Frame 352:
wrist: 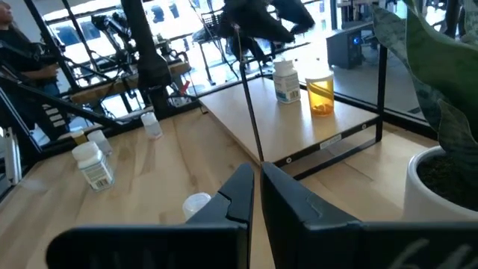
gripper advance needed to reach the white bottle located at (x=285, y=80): 355 mm.
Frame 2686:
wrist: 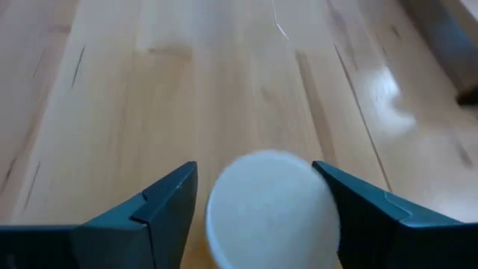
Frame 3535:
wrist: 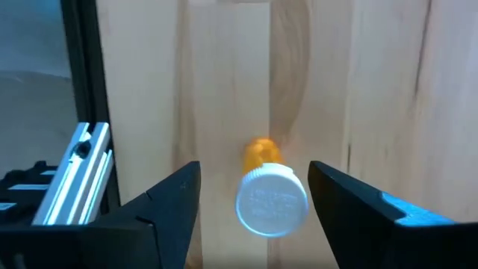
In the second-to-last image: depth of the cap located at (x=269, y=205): 78 mm.
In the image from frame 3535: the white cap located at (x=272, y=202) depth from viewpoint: 83 mm.
